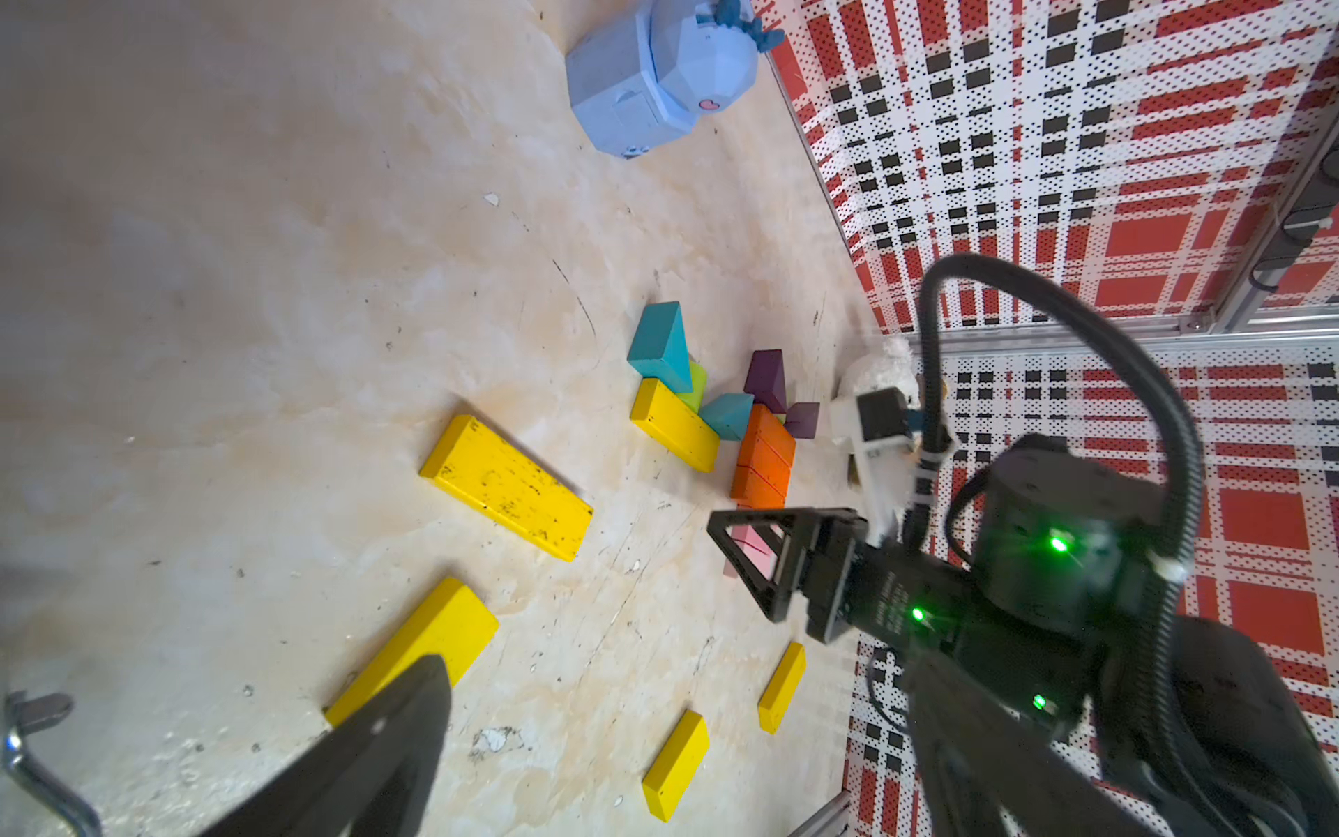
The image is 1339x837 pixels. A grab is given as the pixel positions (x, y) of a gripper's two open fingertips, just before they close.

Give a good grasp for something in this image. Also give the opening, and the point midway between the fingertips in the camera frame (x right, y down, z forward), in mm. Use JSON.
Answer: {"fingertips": [[484, 548], [537, 446]], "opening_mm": 53, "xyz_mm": [-82, 38, 235]}

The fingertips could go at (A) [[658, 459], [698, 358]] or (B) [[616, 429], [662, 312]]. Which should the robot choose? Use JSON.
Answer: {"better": "A", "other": "off_balance"}

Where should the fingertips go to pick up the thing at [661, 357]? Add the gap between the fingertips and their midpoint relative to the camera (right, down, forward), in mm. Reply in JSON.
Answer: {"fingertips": [[662, 464], [695, 352]], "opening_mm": 86, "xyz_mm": [2, -6, 343]}

